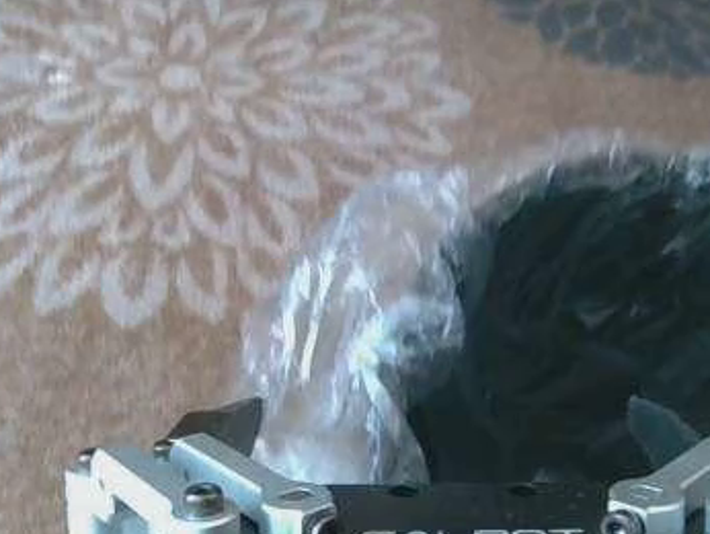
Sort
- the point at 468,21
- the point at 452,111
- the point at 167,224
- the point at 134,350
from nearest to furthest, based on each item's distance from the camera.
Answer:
1. the point at 134,350
2. the point at 167,224
3. the point at 452,111
4. the point at 468,21

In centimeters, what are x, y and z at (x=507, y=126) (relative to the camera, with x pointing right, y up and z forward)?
(12.4, 11.4, 64.5)

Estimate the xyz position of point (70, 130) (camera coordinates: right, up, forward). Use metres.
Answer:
(-0.204, 0.099, 0.590)

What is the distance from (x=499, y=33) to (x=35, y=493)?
1.714 ft

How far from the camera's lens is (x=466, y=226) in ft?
0.764

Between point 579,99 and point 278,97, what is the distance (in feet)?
0.838

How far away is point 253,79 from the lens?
2.112ft

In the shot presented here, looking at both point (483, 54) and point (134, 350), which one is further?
point (483, 54)

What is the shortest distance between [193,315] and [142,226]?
0.259 ft

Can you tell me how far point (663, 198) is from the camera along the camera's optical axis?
0.894 feet

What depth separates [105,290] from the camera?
51.7cm

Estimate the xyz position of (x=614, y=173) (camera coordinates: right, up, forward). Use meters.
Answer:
(0.087, 0.031, 0.266)

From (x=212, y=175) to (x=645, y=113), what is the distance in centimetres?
36.8

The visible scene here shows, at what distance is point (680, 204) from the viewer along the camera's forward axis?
0.894 feet

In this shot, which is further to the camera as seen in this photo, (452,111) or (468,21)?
(468,21)

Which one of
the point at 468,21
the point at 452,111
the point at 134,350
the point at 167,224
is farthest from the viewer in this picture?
the point at 468,21

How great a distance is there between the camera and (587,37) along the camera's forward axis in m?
0.726

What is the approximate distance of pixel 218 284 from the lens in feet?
1.730

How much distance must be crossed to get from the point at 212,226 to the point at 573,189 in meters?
0.340

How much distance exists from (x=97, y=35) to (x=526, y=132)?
1.160 ft

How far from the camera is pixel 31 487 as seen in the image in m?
0.443

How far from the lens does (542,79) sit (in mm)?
685

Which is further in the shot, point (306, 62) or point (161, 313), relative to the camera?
point (306, 62)
